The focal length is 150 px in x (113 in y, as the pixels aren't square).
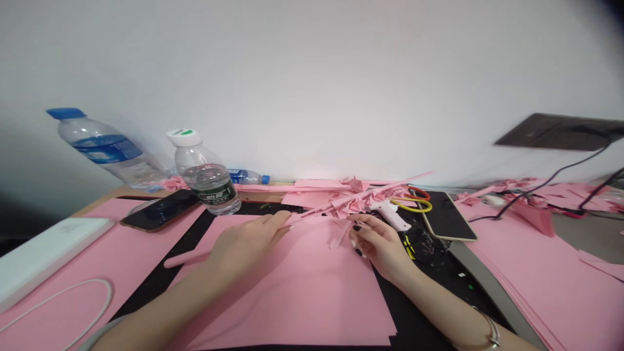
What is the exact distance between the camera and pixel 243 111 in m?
1.512

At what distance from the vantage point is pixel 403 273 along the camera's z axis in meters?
0.202

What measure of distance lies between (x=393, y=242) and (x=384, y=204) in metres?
0.147

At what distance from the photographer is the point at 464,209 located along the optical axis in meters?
0.378

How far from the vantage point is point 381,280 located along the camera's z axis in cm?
24.9

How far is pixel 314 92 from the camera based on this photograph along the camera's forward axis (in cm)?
124.2

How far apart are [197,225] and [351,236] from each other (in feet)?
0.970

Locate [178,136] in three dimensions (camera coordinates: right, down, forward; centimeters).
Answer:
(-16.4, -6.5, 18.9)

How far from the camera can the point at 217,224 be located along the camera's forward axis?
310mm

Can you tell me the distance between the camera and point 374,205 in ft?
1.152

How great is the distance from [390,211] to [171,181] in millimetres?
472

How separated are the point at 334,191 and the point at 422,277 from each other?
0.822ft

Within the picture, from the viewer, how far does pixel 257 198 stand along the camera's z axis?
1.255 feet

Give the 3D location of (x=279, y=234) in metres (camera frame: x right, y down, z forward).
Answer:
(-0.048, 0.113, 0.224)

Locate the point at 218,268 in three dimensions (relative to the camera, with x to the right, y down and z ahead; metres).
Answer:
(-0.108, 0.142, 0.177)

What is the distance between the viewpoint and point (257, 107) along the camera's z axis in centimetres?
144.2
